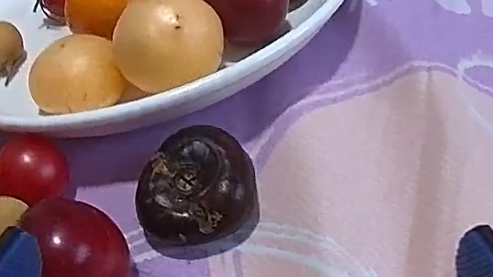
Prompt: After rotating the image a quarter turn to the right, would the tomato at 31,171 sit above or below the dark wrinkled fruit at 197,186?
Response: above

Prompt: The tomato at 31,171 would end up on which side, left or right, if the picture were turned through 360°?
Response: left

